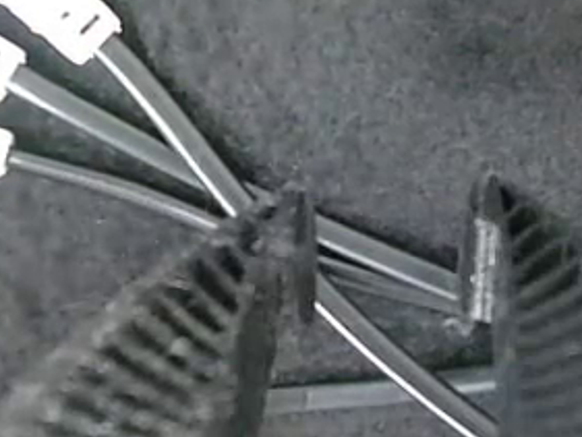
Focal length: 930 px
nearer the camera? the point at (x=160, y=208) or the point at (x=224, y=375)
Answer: Looks like the point at (x=224, y=375).
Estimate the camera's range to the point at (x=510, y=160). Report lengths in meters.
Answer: 0.146m.
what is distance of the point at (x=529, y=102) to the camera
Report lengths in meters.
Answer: The point at (x=529, y=102) sits about 0.142m away.
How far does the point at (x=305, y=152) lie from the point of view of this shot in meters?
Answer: 0.151m from the camera.
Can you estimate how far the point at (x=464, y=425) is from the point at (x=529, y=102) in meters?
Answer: The distance is about 0.057m.
